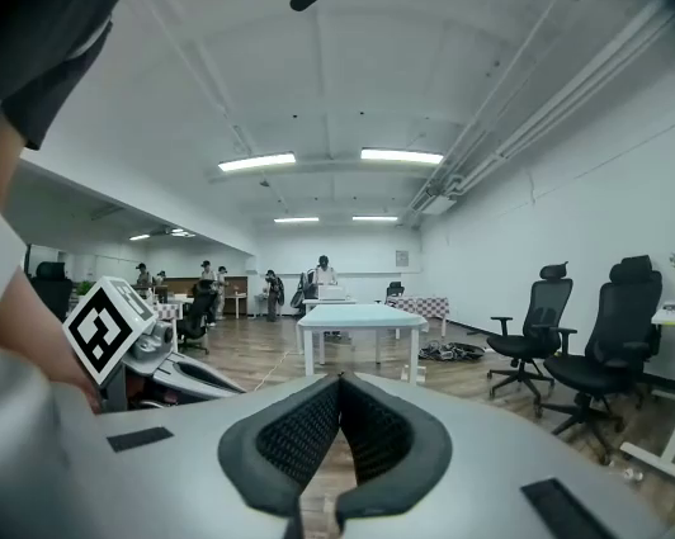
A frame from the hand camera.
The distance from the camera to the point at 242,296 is 5872 mm.
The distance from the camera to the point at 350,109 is 2522 mm.
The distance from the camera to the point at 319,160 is 3616 mm.
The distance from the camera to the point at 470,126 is 1888 mm.
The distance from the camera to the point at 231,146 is 3051 mm.
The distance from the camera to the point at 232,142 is 2953 mm.
